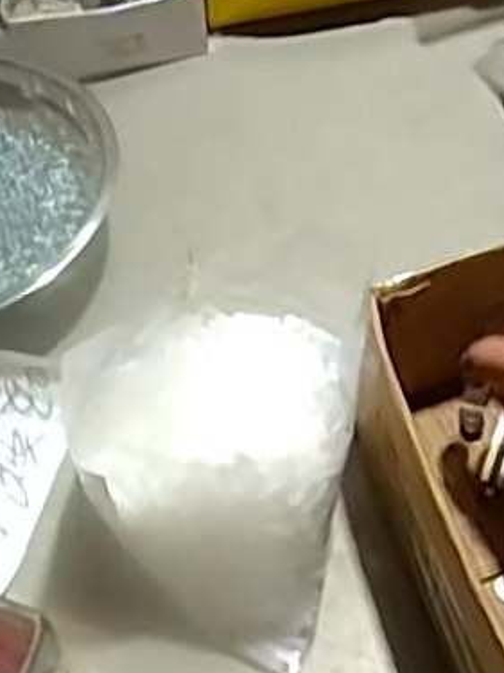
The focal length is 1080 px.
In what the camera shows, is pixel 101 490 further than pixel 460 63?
No

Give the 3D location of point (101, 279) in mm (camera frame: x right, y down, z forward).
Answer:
(-104, -41, 749)

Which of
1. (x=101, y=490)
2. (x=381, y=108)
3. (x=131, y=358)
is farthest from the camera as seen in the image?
(x=381, y=108)

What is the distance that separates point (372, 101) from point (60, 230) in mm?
270

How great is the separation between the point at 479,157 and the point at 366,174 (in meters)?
0.086

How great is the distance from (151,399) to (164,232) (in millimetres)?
216

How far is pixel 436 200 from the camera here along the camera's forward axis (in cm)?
77.2

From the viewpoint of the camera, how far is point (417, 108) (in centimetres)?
82.8

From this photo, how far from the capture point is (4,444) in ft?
2.224

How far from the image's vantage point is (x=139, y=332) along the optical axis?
625mm

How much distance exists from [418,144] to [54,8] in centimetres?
33.4

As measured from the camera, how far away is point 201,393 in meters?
0.586

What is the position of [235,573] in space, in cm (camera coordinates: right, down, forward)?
(-0.8, 11.8, 56.2)

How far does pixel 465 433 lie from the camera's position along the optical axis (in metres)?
0.663

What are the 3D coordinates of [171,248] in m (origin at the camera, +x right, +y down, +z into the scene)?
(-0.057, -0.063, 0.765)

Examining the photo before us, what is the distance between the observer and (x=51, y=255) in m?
0.735

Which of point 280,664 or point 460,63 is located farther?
point 460,63

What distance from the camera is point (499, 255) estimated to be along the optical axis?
596 millimetres

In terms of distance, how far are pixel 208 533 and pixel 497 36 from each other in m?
0.507

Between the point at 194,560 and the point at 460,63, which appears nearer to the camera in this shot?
the point at 194,560

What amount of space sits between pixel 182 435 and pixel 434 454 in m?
0.166

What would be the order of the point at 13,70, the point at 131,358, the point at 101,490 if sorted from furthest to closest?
1. the point at 13,70
2. the point at 131,358
3. the point at 101,490

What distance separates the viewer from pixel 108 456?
1.813 feet
